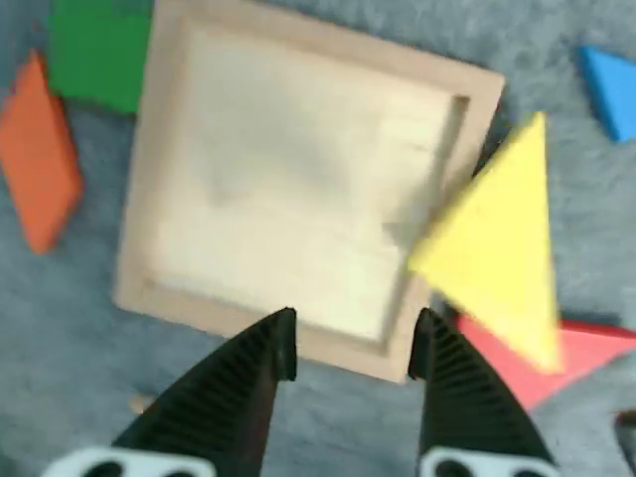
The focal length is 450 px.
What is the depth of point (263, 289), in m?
0.182
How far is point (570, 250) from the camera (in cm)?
17.0
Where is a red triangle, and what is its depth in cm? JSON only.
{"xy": [586, 352], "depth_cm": 16.9}
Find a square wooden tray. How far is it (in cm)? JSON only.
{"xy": [299, 190], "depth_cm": 17.2}
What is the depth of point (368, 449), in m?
0.198
